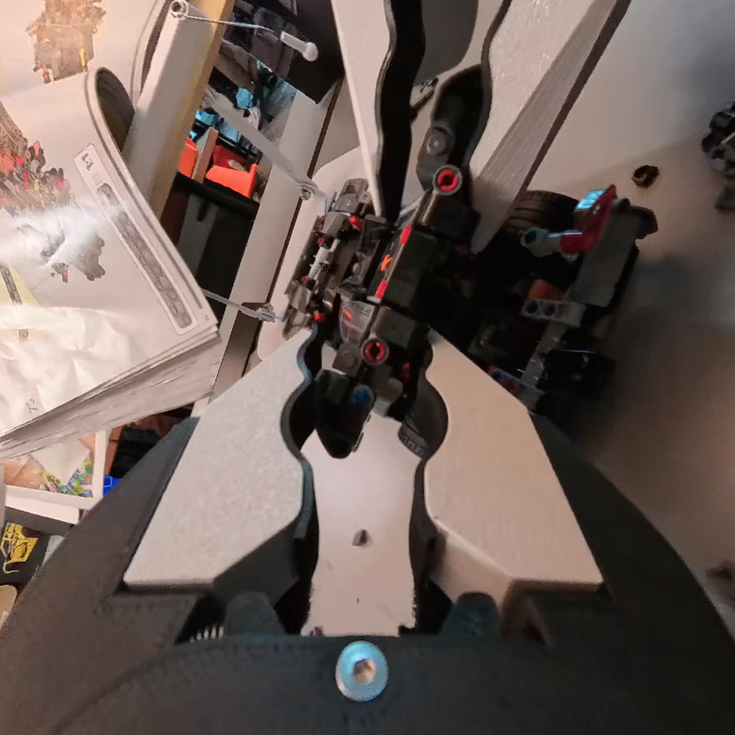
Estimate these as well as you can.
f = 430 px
Estimate the distance between the camera and the spot at x=719, y=244. In inches, please. Answer: 6.2 inches
What's the extra depth of the open instruction booklet seen at x=76, y=249 beyond the spot at x=534, y=333? In inches, please. Answer: 3.9 inches
The spot at x=104, y=217 nearer to the lens than the spot at x=236, y=593? Reply YES or NO. Answer: NO
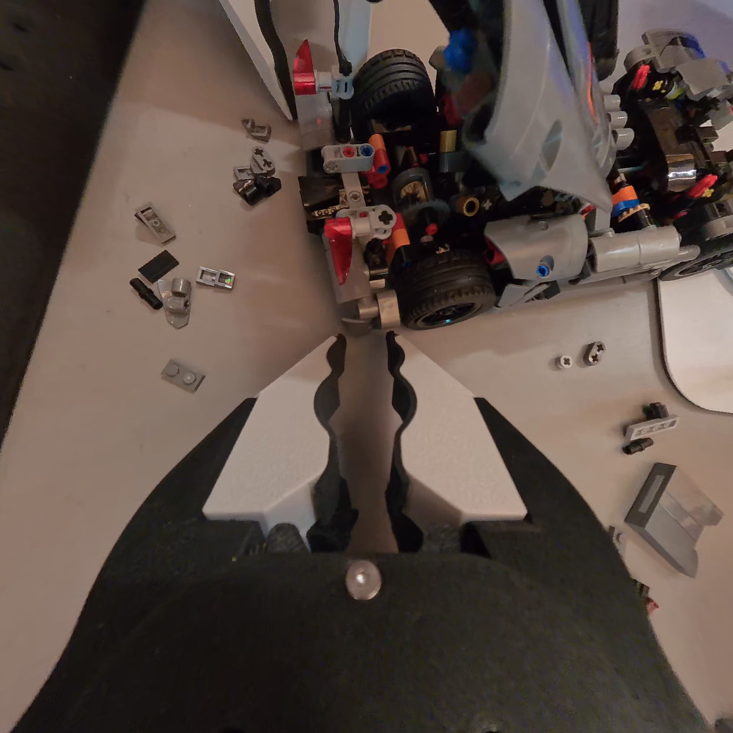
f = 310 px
Estimate the distance between the camera and the lego car seen at x=444, y=238. In inches, please. Answer: 5.6 inches
What's the extra depth of the spot at x=694, y=321 beyond the spot at x=134, y=443? In inches, please. Answer: 2.3 inches
